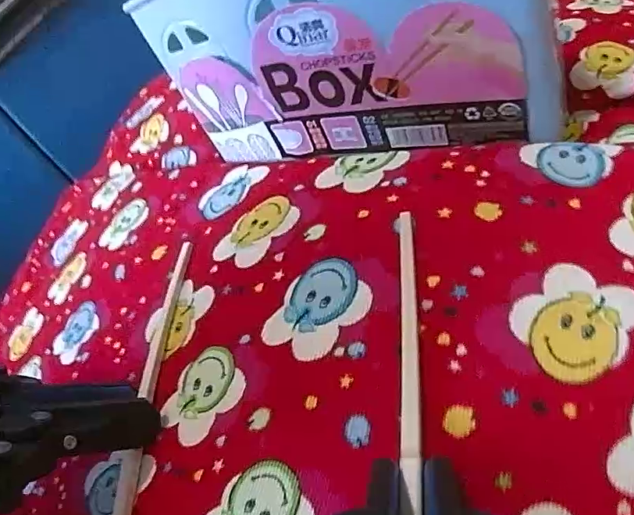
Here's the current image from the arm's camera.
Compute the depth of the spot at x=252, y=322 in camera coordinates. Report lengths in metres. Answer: 0.179 m.
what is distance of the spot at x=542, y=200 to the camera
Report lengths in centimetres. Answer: 15.3 cm.
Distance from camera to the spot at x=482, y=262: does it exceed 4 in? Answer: Yes.
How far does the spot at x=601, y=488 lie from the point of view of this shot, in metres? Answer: 0.091 m.
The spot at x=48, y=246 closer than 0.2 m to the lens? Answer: No.
